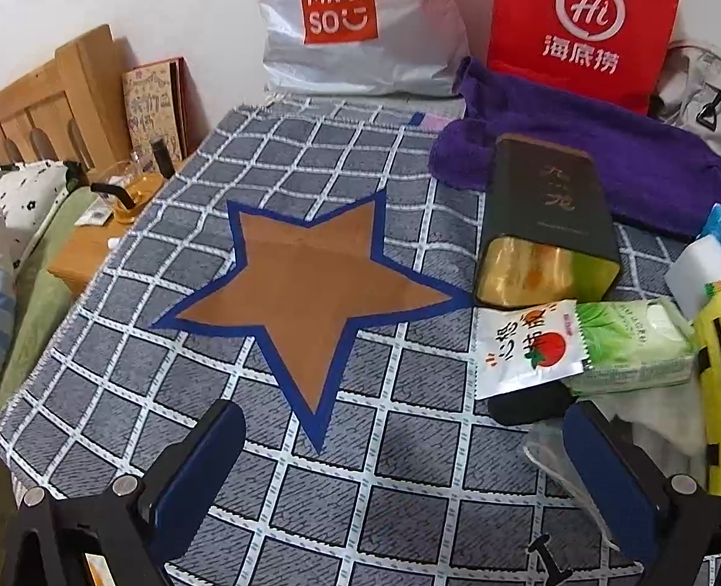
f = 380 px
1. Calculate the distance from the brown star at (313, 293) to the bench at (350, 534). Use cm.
14.2 centimeters or so.
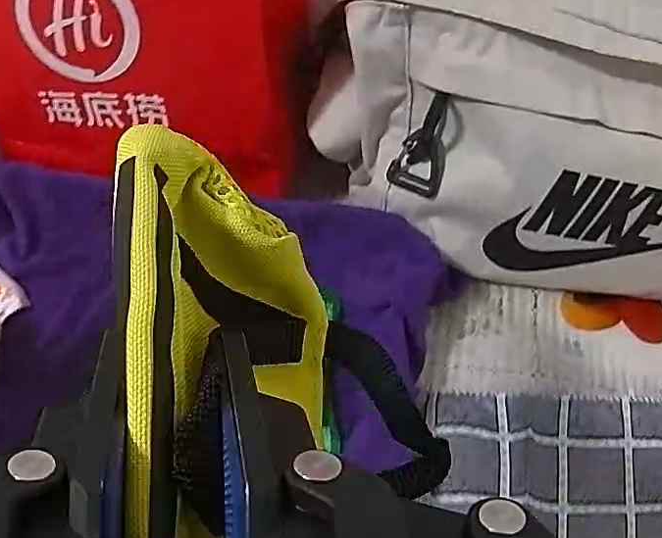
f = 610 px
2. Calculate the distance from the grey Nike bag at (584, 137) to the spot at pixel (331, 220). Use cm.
16.1 centimeters or so.
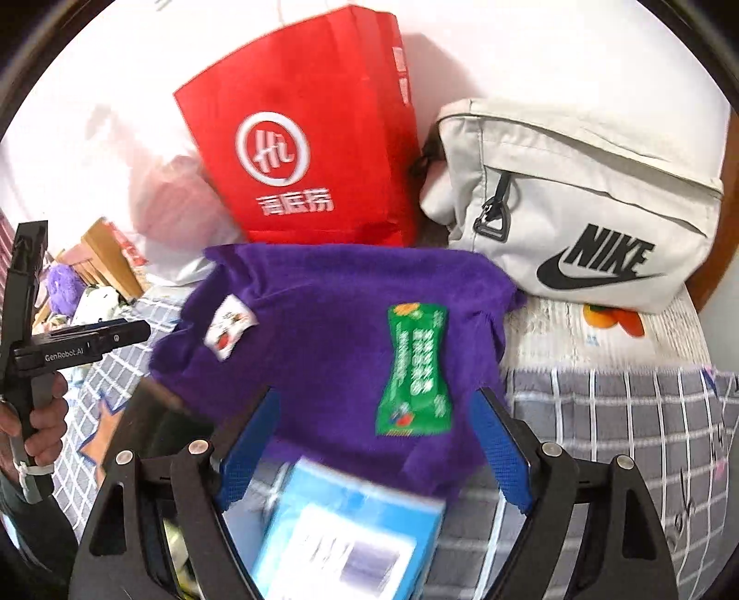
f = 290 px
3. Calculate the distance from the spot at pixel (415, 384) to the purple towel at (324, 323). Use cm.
11.3 centimeters or so.
